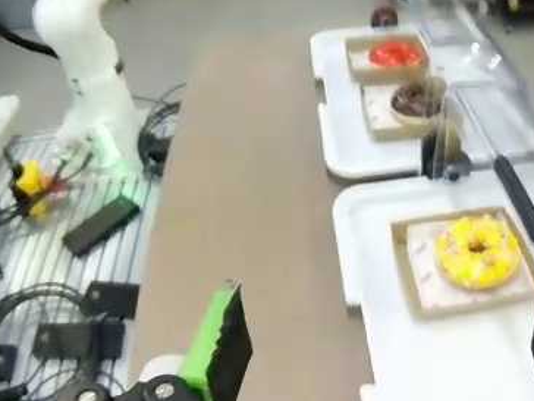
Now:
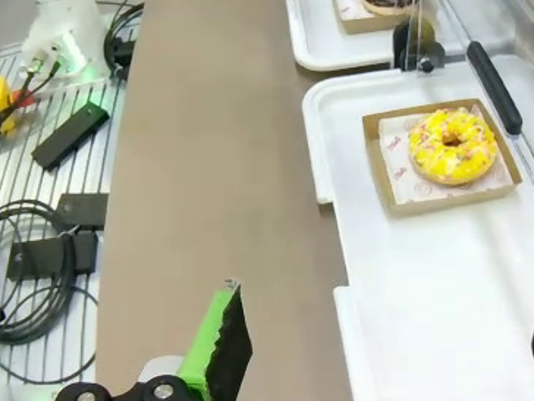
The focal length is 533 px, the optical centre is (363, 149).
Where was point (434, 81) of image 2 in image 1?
[460, 189]
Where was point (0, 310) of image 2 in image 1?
[23, 385]
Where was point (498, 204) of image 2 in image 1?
[521, 308]
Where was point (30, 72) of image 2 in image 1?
[63, 160]
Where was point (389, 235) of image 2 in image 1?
[415, 337]
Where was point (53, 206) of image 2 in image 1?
[82, 291]
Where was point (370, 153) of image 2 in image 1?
[398, 258]
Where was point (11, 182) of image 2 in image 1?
[39, 264]
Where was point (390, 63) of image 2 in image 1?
[418, 171]
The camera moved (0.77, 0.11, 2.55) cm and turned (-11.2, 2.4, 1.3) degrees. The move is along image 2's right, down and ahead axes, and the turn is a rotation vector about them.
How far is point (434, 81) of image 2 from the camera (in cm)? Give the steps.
In image 1: (460, 189)
Lens distortion: small
Corrected for the turn = (460, 189) rotated by (11.2, -2.4, -1.3) degrees = (437, 83)
Disparity in x = 437 - 434 = 3 px, too small to triangulate
Depth by eye ~ 64.8 cm
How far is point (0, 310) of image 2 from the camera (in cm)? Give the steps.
In image 1: (23, 385)
Lens distortion: too large to triangulate
Depth by eye ~ 58.2 cm
